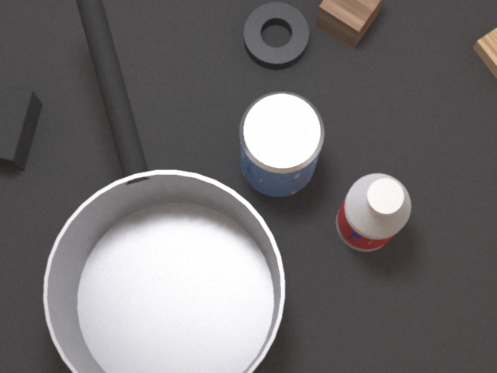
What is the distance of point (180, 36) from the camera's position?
0.873m

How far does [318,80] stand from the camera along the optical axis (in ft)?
2.829

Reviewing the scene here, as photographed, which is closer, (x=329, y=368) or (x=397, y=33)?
(x=329, y=368)

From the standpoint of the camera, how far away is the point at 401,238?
2.716 feet

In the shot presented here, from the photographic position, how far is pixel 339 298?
2.675 feet

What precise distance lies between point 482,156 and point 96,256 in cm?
39.3

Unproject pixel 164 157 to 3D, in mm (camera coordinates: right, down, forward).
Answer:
(-84, -29, 845)

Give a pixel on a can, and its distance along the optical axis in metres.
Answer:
[280,143], 0.734 metres

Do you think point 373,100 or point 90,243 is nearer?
point 90,243

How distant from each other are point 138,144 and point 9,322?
8.96 inches

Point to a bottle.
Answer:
(373, 212)

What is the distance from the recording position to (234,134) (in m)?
0.850

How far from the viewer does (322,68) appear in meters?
0.865

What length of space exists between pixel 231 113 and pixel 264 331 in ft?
0.720

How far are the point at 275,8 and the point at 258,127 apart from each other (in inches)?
6.96

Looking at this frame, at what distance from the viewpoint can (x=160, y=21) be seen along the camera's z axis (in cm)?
87.6

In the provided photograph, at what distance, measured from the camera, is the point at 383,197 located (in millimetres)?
704

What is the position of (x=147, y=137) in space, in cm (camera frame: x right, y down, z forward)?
(-10.1, -4.9, 85.0)
